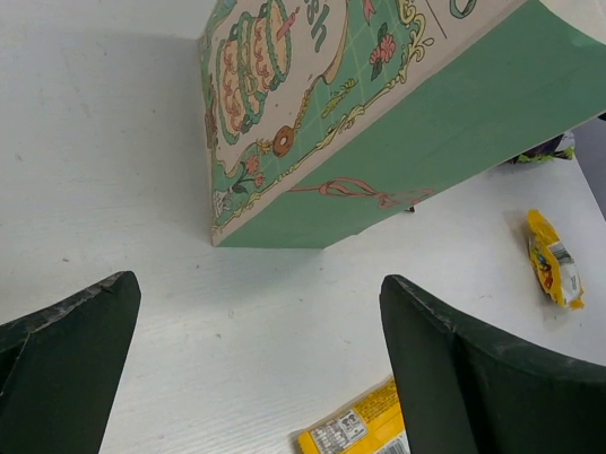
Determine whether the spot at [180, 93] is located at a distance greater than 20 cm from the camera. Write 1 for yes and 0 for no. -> 1
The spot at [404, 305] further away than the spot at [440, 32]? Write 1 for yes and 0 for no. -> 0
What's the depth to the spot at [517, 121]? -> 22.4 cm
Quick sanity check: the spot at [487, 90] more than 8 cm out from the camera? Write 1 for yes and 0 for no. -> 1
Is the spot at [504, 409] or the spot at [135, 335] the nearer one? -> the spot at [504, 409]
